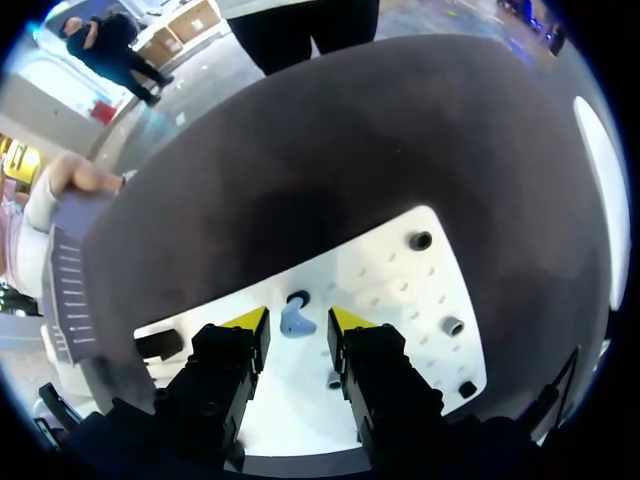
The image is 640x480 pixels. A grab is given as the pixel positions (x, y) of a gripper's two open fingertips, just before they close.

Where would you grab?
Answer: [[272, 301], [338, 329]]

